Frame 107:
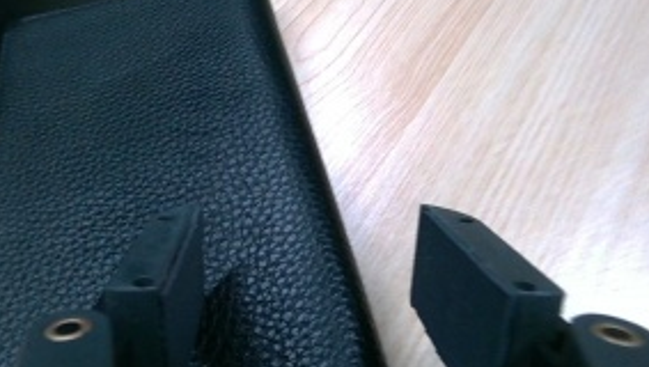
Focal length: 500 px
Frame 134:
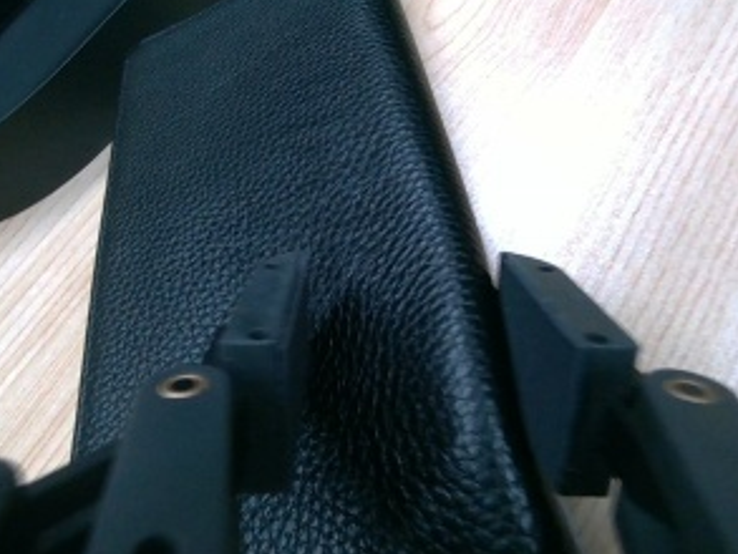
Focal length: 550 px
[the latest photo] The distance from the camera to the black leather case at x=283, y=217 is 11.7 centimeters.
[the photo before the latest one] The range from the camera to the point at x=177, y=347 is 7.2 centimeters.
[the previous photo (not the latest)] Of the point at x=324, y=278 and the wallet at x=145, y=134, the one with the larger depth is the wallet at x=145, y=134.
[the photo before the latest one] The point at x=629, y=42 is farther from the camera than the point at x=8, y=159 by 4.9 centimeters.
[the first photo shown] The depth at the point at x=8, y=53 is 16.0 centimeters.
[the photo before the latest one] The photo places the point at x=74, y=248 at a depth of 10.1 centimeters.
